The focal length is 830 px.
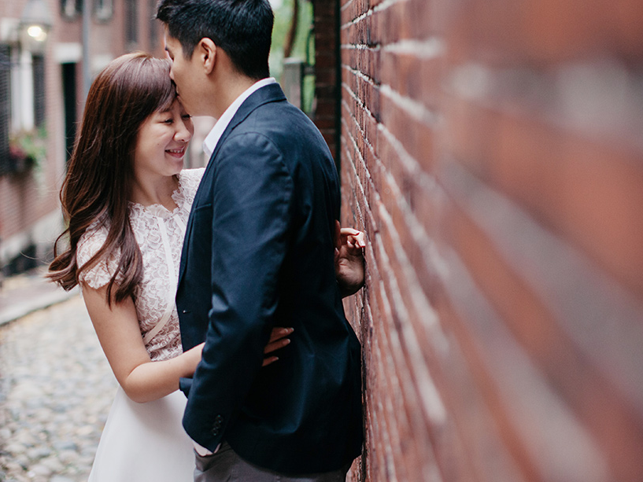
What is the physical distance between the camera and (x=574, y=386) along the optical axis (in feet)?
1.68

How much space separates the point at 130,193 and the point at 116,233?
0.27 metres

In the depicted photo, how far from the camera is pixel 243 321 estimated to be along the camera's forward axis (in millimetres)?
2144

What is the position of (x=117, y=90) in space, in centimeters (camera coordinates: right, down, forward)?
(-72, -53, 290)

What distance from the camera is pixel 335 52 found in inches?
248

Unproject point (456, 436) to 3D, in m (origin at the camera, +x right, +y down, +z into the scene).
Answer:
(0.15, 0.21, 0.91)

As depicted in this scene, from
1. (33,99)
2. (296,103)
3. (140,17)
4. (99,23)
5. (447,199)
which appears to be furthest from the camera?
(140,17)

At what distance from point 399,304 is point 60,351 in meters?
8.19

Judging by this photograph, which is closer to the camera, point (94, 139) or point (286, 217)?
point (286, 217)

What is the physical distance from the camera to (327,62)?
21.3ft

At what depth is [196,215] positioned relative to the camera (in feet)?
7.76

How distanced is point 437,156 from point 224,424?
4.70 ft

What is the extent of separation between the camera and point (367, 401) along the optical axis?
8.24 feet

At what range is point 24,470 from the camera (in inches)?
244

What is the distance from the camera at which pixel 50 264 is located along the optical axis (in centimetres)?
293

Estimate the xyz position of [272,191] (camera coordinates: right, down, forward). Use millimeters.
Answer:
(-128, -131, 2184)

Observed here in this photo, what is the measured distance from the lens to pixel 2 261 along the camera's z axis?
1353 cm

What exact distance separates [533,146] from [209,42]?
6.97ft

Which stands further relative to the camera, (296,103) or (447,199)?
(296,103)

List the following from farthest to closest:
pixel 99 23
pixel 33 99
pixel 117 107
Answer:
1. pixel 99 23
2. pixel 33 99
3. pixel 117 107

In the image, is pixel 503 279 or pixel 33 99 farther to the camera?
pixel 33 99

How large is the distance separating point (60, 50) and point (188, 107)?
15.9 m

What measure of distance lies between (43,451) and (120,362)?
424 centimetres
